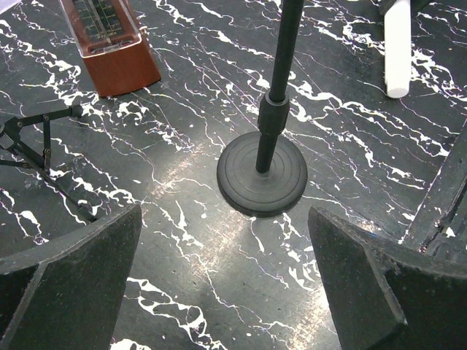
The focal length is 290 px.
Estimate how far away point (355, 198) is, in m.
0.339
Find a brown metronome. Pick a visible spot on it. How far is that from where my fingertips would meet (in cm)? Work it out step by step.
Where the fingertips would meet: pixel (224, 212), depth ≈ 14.9 cm
Brown metronome: pixel (112, 44), depth ≈ 35.7 cm
Forward = object depth - fingertip depth = 35.7 - 14.9 = 20.8 cm
Right of the fingertips ≈ -14.4 cm
Down from the fingertips ≈ -18.6 cm
Distance = sqrt(forward^2 + right^2 + down^2) = sqrt(20.8^2 + (-14.4)^2 + (-18.6)^2) = 31.4 cm
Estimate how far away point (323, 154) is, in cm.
36.3
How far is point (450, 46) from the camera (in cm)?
43.0
